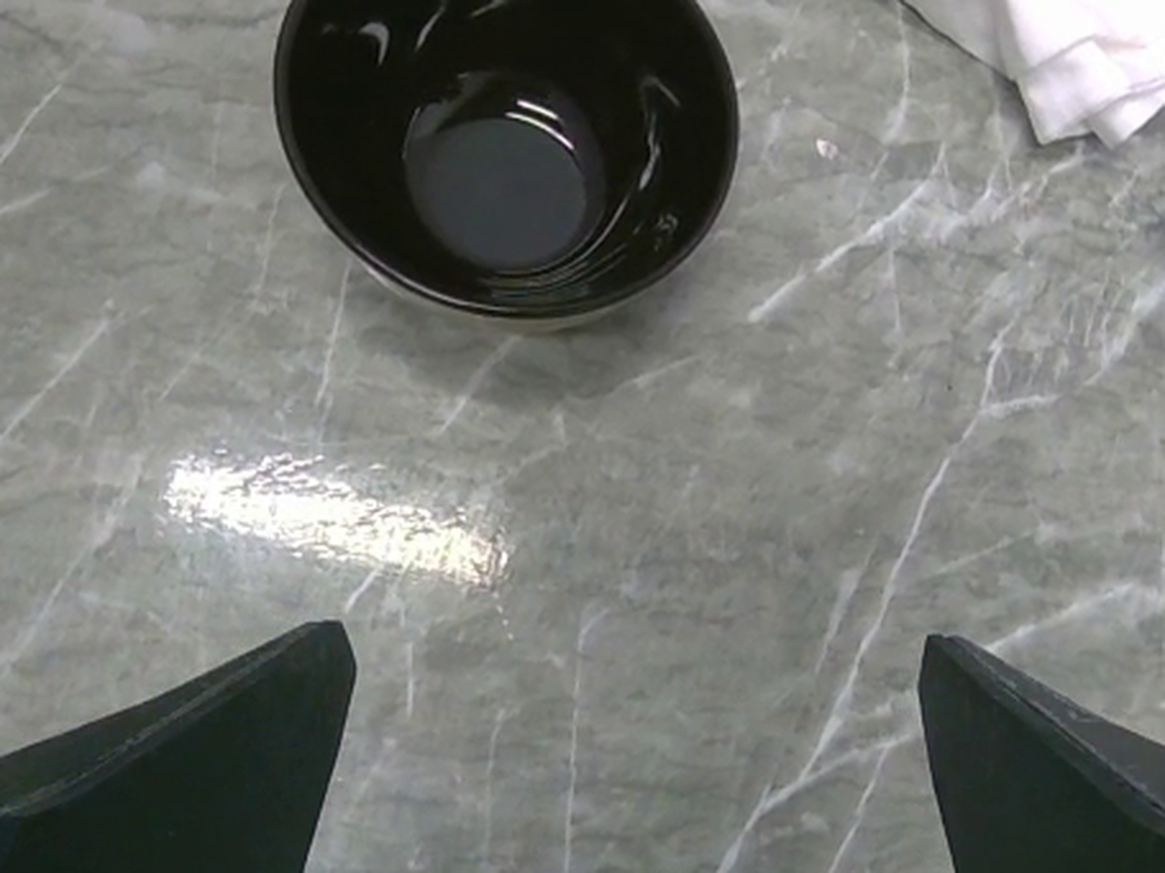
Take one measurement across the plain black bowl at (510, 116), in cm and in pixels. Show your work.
Real span ≈ 11.1 cm
Edges: (277, 121), (736, 121)
Apparent span = 736 − 277 = 459 px
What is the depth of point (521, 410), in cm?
29.6
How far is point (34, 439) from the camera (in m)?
0.27
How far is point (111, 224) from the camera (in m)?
0.28
